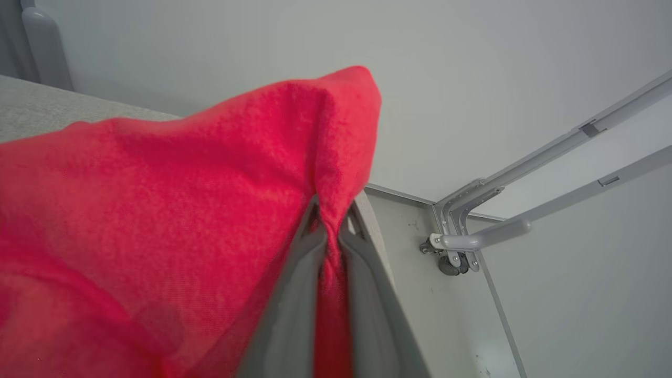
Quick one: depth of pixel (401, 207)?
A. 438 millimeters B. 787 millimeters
B. 787 millimeters
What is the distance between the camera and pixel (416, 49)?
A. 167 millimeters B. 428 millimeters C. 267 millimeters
B. 428 millimeters
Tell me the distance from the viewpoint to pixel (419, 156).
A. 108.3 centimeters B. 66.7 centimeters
B. 66.7 centimeters
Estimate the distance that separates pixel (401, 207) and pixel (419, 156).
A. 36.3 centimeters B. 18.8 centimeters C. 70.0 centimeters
B. 18.8 centimeters
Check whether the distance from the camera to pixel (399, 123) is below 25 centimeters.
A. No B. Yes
A. No
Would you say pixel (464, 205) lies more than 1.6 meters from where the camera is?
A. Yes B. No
B. No
